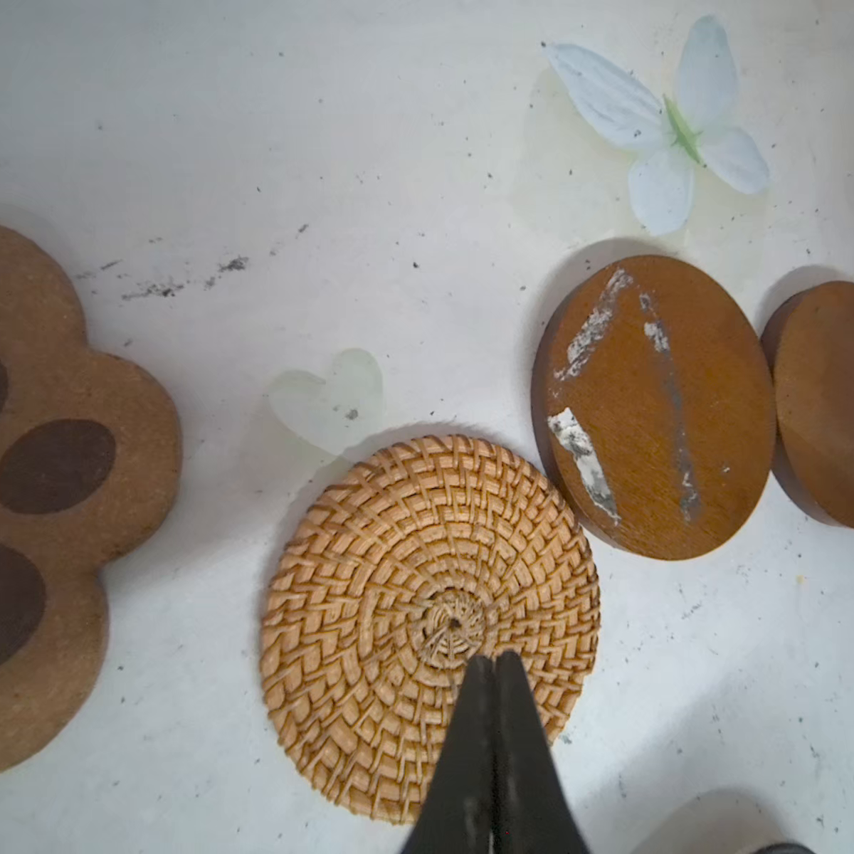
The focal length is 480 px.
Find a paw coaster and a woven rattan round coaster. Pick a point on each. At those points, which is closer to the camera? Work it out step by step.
Paw coaster: at (8, 440), depth: about 11.5 cm
Woven rattan round coaster: at (435, 564), depth: about 15.0 cm
Comparison: 11.5 < 15.0
Answer: paw coaster
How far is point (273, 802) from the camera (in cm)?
13.3
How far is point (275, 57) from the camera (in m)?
0.153
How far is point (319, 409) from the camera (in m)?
0.146
